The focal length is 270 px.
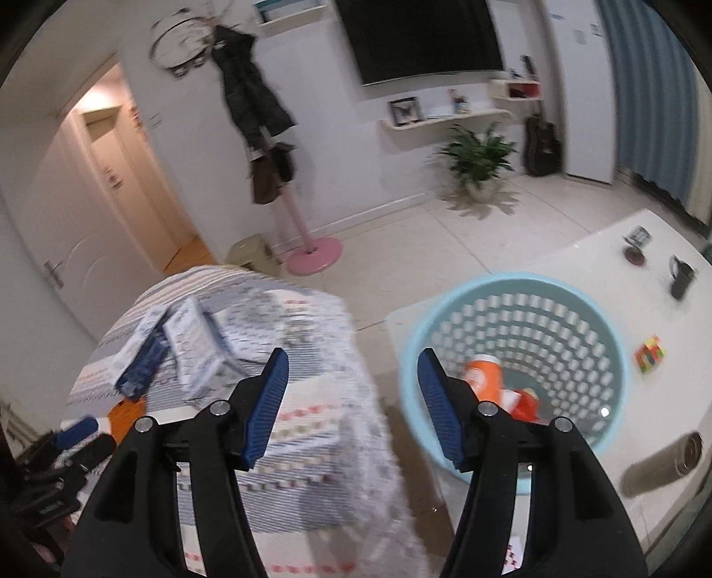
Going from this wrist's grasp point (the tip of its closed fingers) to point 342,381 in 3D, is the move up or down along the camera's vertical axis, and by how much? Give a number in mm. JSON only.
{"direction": "down", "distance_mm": 35}

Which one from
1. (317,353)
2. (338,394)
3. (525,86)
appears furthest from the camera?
(525,86)

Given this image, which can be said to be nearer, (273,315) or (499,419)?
(499,419)

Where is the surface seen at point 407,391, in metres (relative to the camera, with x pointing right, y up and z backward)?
(0.051, -0.101, -0.253)

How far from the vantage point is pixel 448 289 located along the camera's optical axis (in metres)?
1.21

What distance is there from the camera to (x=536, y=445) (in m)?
0.06

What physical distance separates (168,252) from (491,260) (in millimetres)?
3166

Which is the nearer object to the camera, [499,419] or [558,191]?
[499,419]

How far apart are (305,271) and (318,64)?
1260 millimetres

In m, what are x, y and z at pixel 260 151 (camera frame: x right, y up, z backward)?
(-0.487, 0.702, -1.217)

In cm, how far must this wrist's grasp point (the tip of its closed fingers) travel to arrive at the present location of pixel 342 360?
9.3

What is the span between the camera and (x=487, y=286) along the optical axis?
0.33 meters

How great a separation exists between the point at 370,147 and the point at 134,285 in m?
2.05

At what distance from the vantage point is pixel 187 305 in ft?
0.87

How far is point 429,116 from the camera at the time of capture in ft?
4.83

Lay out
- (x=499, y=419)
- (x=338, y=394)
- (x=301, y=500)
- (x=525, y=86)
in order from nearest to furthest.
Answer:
1. (x=499, y=419)
2. (x=301, y=500)
3. (x=338, y=394)
4. (x=525, y=86)

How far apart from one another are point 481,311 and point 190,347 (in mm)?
355

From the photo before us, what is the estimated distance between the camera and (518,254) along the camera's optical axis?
121.9 cm

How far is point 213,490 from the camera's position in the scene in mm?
43

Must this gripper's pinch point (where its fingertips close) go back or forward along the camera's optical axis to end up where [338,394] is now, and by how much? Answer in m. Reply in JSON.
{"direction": "forward", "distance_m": 0.068}

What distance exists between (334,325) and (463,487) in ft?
1.21

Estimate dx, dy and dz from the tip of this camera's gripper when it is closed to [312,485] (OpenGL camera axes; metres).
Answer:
(-0.030, -0.096, -0.019)

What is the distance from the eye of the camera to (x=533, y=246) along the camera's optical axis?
1.22m

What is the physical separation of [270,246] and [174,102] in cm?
122.1

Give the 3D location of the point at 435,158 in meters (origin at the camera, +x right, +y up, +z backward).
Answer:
(0.544, 0.885, -1.661)

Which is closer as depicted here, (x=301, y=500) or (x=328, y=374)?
(x=301, y=500)

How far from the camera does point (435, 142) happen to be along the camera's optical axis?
1.59 m
